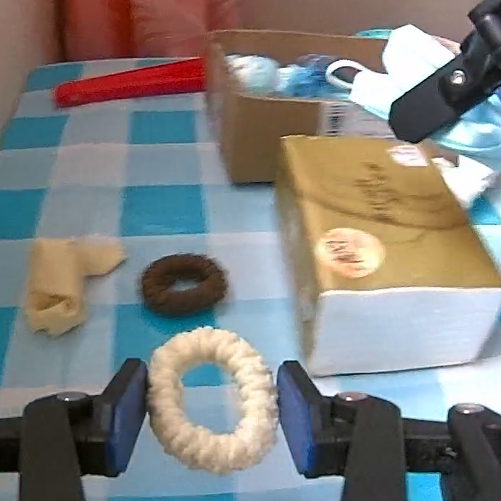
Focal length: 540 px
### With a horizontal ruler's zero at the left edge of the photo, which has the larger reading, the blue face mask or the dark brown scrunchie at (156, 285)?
the blue face mask

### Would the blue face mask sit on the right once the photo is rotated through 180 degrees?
no

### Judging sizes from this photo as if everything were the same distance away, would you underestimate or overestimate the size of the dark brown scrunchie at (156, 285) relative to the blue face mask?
underestimate

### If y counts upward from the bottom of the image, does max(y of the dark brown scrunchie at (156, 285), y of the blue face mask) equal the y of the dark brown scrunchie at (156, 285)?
no

